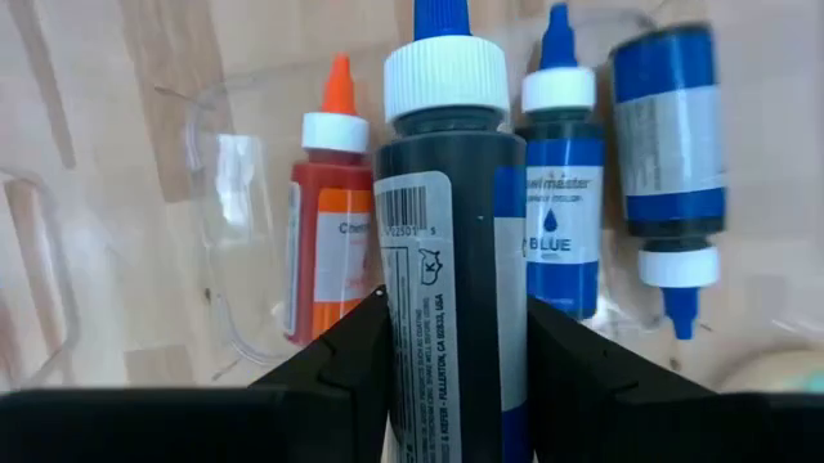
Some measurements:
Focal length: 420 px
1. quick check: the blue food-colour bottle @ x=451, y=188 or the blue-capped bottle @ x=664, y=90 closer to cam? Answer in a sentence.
Between the blue food-colour bottle @ x=451, y=188 and the blue-capped bottle @ x=664, y=90, the lens is nearest to the blue food-colour bottle.
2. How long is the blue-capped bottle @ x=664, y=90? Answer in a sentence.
At full length, the blue-capped bottle @ x=664, y=90 measures close to 0.122 metres.
